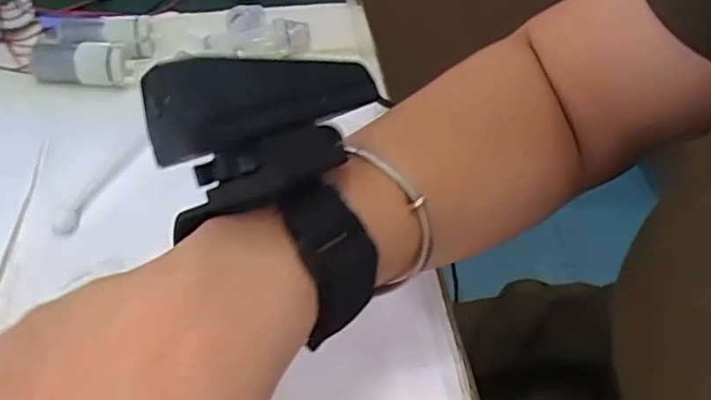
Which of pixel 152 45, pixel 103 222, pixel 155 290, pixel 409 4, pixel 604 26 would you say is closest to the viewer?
pixel 155 290

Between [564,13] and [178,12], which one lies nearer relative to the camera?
[564,13]

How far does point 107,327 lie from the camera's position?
16.7cm

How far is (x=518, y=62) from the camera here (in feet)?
0.929

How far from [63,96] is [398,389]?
26.8 cm

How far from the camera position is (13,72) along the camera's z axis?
1.217ft

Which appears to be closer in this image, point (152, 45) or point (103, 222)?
point (103, 222)

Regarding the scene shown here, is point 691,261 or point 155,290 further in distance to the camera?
point 691,261

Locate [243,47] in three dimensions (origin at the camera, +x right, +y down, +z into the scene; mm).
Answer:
(-76, -103, 402)

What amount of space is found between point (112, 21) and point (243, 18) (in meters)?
0.086

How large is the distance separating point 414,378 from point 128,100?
24.1 cm

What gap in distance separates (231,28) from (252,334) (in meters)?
0.275

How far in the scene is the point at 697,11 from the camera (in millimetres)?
220

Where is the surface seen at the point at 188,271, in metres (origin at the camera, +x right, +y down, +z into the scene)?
(-0.048, 0.020, 0.173)

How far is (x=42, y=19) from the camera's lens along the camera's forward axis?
38.7cm

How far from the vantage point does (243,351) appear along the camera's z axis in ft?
0.565

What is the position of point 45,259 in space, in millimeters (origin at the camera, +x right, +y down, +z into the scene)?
(-160, 31, 306)

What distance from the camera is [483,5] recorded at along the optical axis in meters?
1.190

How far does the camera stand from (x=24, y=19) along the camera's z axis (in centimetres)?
39.3

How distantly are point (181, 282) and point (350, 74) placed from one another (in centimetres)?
8.4

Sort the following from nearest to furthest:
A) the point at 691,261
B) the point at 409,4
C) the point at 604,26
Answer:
the point at 691,261 → the point at 604,26 → the point at 409,4

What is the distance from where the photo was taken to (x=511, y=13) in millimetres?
1226

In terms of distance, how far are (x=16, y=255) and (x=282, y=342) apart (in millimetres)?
201
